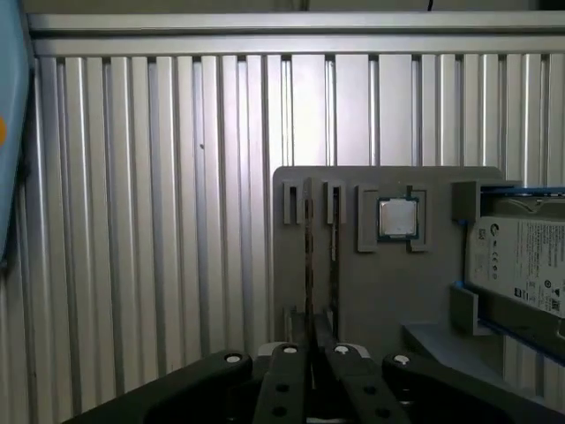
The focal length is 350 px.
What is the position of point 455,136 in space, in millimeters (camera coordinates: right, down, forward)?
(157, -73, 316)

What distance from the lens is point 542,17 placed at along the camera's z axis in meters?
0.31

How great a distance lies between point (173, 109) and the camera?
12.10 inches

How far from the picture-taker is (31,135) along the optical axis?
30.3 cm

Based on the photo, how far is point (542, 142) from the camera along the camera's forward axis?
0.32 m

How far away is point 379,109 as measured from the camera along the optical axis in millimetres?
311

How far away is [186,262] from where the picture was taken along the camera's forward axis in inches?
12.32

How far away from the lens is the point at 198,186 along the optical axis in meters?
0.31

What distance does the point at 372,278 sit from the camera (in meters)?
0.31

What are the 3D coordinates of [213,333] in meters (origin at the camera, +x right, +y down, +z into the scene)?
(-0.064, 0.106, 0.316)

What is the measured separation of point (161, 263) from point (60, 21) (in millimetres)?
226

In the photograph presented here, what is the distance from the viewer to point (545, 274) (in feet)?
0.72

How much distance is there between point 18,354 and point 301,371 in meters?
0.34

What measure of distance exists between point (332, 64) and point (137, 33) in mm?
174

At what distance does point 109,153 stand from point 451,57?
1.042ft

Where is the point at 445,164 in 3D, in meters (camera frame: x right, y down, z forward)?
(0.147, -0.047, 0.314)

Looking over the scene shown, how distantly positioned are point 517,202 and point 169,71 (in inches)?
11.66

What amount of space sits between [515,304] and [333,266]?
0.14 m
